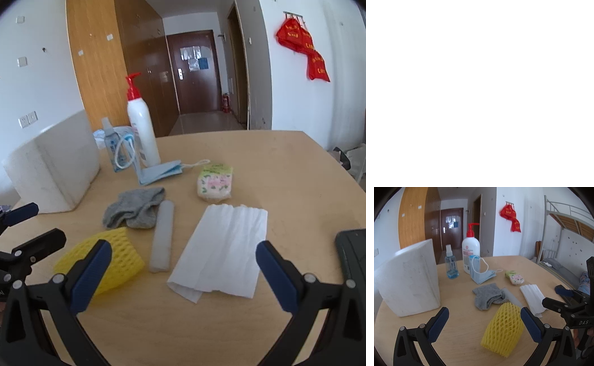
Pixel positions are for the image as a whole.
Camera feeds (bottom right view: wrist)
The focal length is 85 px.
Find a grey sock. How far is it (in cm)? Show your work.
Position in the image: (489, 296)
Endpoints: (474, 301), (503, 290)
Apparent span = √((503 − 474)² + (301 − 290)²) = 31 px
True span ≈ 8.4 cm
Distance from the camera = focal length × true span ÷ apparent span = 85 × 8.4 ÷ 31 = 23.0 cm
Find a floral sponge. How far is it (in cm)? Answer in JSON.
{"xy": [514, 278], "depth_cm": 29.0}
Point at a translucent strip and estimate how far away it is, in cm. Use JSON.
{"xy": [512, 297], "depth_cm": 23.1}
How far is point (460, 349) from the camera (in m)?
0.120
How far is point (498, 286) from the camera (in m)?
0.282
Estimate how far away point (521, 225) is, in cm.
143.3
